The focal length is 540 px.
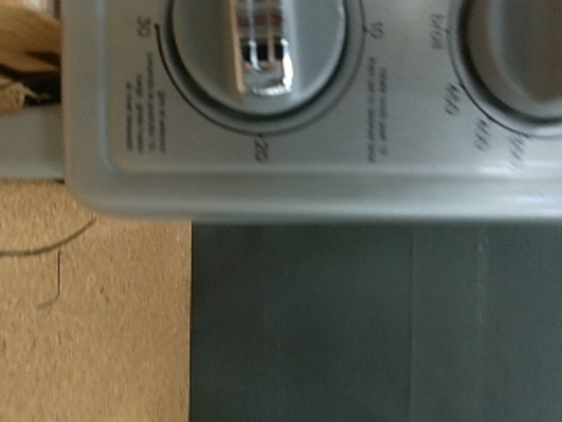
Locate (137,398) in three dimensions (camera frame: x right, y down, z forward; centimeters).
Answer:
(-10.0, 12.6, 35.9)

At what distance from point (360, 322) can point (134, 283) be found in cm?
20.3

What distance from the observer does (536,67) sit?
4.24 inches

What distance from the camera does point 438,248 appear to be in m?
0.454

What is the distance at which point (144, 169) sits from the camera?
115 mm

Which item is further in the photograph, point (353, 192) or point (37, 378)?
point (37, 378)

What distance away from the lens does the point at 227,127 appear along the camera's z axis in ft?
0.375

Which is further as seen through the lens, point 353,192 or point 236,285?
point 236,285

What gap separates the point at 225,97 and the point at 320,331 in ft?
1.253

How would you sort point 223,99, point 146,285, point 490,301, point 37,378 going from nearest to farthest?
point 223,99 < point 37,378 < point 146,285 < point 490,301

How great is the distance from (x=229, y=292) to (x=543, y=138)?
1.280ft

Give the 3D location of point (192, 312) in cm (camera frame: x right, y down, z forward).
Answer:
(-8.7, 9.3, 48.5)

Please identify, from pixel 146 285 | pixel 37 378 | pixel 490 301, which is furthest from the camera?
pixel 490 301

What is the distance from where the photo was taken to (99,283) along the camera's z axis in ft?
0.991

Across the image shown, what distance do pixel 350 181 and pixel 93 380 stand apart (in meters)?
0.239

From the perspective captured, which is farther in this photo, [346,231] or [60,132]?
[346,231]

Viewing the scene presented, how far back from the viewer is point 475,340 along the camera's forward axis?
449 millimetres

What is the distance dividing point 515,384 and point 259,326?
0.718 ft

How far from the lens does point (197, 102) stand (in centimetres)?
11.4

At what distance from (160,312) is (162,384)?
55mm

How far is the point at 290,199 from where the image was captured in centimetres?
11.5

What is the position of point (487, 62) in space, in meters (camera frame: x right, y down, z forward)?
(0.041, -0.030, 0.112)

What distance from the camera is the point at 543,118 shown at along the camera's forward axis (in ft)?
0.379
